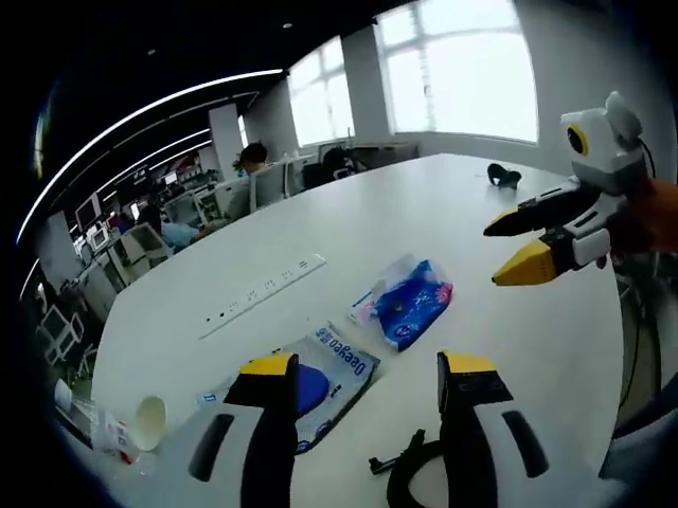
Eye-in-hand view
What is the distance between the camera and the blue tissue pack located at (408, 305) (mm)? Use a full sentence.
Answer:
The blue tissue pack located at (408, 305) appears at a camera distance of 303 millimeters.
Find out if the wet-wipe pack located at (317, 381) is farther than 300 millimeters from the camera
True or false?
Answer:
false
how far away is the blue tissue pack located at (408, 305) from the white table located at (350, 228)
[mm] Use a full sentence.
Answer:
Measured in 3D, the distance from the white table located at (350, 228) to the blue tissue pack located at (408, 305) is 319 millimeters.
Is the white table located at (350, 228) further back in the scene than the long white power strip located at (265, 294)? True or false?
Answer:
true
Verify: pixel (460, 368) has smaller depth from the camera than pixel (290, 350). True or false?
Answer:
true
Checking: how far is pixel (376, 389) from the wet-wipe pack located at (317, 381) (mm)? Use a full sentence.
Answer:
Between pixel (376, 389) and the wet-wipe pack located at (317, 381), the distance is 67 millimeters.
